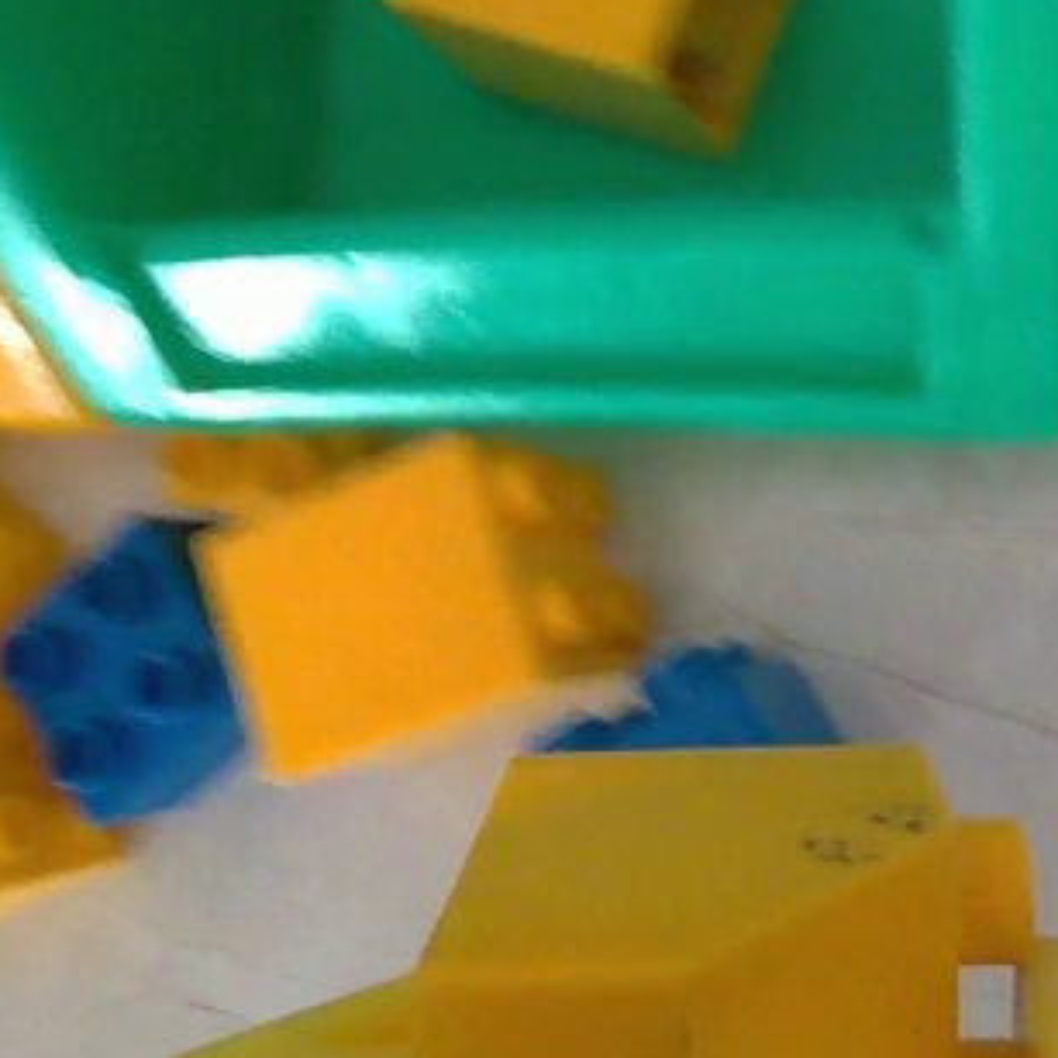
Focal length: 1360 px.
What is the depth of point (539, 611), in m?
0.158
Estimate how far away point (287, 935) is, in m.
0.196
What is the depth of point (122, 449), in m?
0.210
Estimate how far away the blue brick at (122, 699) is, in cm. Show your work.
Actual size ≈ 3.5 cm
Opposite edges: (90, 565), (149, 812)
Size in pixels = √((149 - 90)² + (812 - 565)²) = 254 px
Depth = focal length × actual size / size in pixels = 1360 × 3.5 / 254 = 18.7 cm
